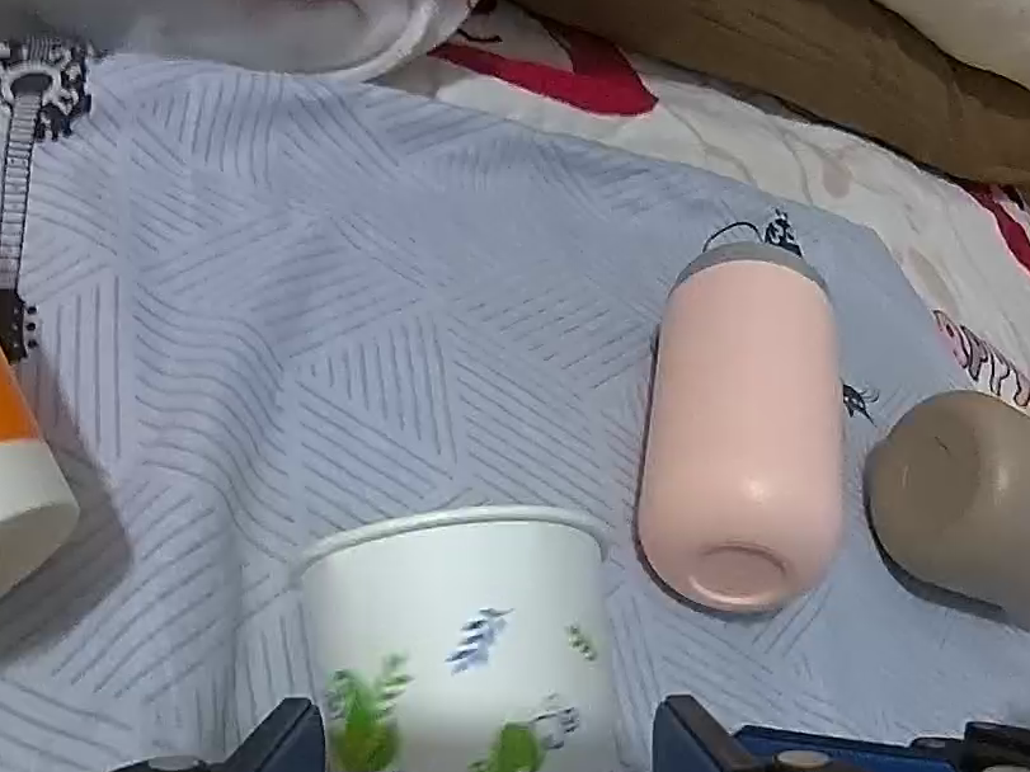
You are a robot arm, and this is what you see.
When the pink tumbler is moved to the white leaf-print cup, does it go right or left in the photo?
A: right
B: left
B
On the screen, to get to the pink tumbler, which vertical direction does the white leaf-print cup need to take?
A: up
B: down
A
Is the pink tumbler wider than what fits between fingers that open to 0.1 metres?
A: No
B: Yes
A
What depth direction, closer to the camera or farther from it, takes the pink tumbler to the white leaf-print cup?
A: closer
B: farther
A
